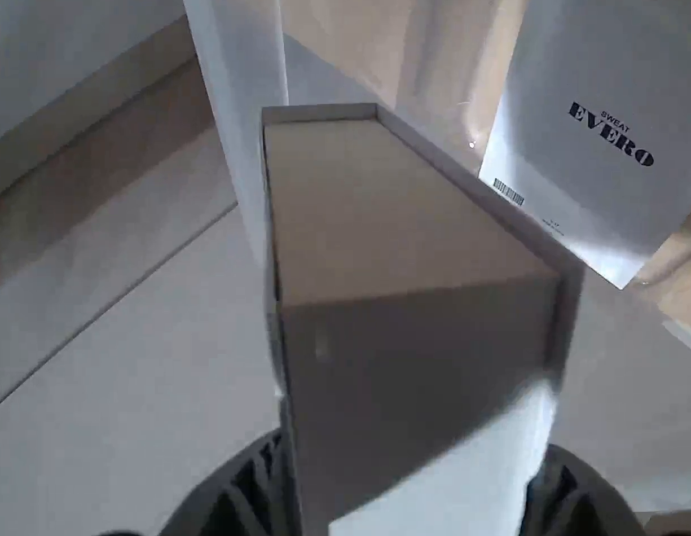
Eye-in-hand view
### Which lies at the greater depth: pixel (x=35, y=25) or pixel (x=240, y=351)?
pixel (x=35, y=25)

### the depth at pixel (x=79, y=234)?
177 centimeters

### From where this photo was taken, how far away is pixel (x=637, y=253)?
40 centimeters

### Give the depth of pixel (x=221, y=269) relative to the camera.
145 centimeters

### Work out how far pixel (x=240, y=351) is from pixel (x=221, y=269).
23 centimeters

